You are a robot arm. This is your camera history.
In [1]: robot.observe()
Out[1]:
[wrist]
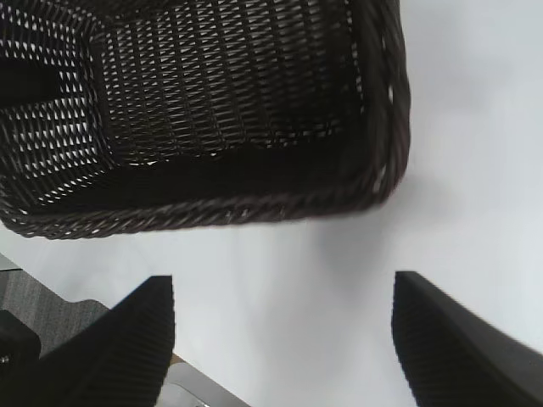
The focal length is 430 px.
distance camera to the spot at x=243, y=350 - 0.371 metres
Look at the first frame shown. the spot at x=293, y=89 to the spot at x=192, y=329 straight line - 0.232 metres
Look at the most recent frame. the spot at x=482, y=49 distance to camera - 0.316 metres
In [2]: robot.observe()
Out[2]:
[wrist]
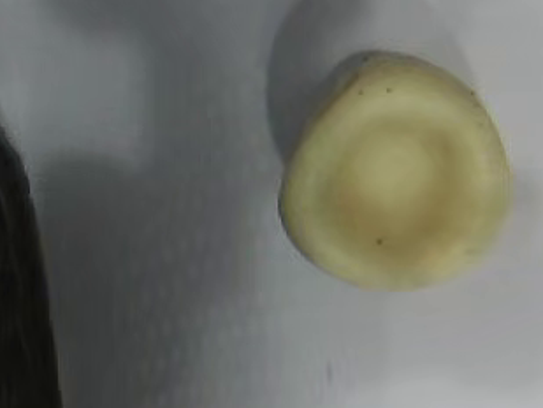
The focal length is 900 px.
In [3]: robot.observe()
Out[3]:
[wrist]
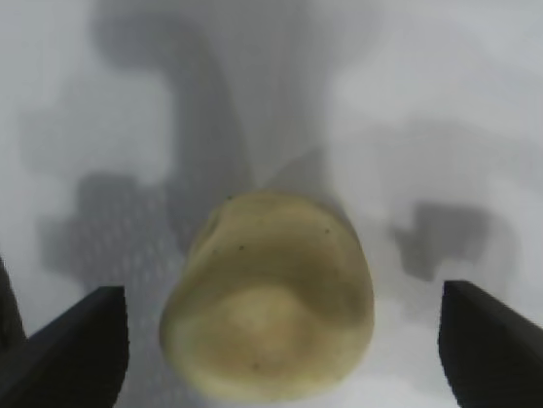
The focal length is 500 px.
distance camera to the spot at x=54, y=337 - 0.094 metres
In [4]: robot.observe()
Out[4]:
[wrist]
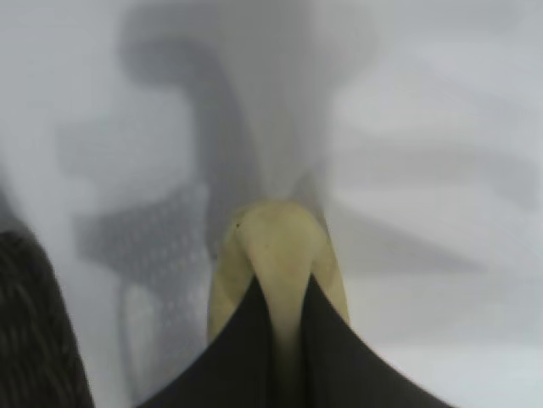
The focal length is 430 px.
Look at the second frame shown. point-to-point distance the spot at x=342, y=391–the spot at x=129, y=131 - 0.089 metres
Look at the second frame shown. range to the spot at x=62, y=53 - 0.243 metres
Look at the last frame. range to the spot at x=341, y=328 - 0.088 metres
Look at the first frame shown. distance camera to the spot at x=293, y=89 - 0.367 metres
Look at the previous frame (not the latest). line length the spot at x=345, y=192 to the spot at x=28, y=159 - 0.112 metres
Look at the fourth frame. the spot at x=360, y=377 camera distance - 0.071 metres
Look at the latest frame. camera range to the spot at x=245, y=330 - 0.088 metres
